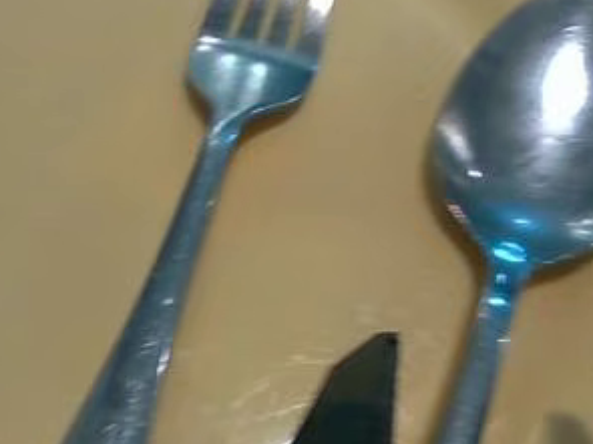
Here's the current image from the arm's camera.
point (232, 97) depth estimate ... 15 cm
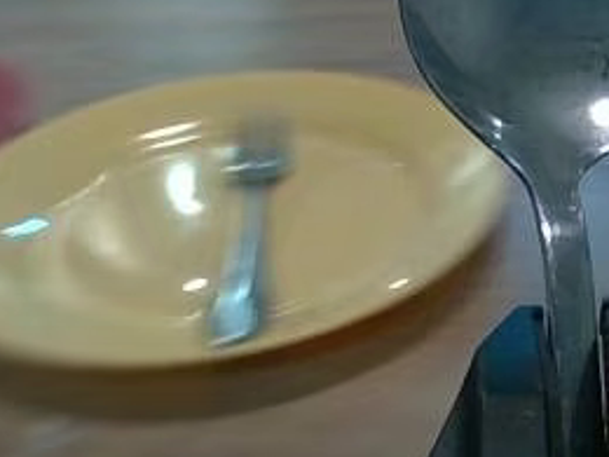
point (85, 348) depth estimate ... 26 cm
